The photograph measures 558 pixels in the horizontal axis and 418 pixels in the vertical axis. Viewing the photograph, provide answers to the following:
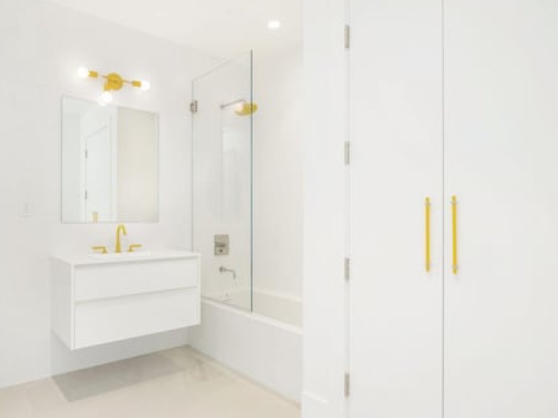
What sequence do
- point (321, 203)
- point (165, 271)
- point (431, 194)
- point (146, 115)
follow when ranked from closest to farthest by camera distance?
1. point (431, 194)
2. point (321, 203)
3. point (165, 271)
4. point (146, 115)

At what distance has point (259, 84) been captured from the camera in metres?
3.67

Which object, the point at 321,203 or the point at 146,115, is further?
the point at 146,115

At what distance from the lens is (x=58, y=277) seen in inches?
91.1

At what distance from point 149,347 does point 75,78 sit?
2.14 m

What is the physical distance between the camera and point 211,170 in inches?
123

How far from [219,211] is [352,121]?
1.51 metres

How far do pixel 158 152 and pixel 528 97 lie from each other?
2.48m

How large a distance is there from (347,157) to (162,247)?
1835 millimetres

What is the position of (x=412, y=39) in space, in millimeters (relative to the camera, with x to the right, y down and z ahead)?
(552, -717, 1714)

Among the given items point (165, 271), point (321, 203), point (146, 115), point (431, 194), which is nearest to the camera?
point (431, 194)

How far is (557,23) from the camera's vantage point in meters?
1.37

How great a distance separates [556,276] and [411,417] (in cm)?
82

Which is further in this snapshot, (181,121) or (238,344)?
(181,121)

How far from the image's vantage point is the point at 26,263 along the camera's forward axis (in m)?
2.35

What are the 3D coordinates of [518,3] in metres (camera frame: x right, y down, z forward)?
(0.81, -0.71, 1.44)

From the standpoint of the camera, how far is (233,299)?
2.87m

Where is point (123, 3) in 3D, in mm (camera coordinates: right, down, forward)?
(-1079, -1418, 2541)

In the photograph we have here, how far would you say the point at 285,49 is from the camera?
11.1 ft

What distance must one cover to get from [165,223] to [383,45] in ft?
6.89

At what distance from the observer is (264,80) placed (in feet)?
11.9

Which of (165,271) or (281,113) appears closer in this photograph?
(165,271)

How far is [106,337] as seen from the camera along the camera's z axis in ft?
7.21
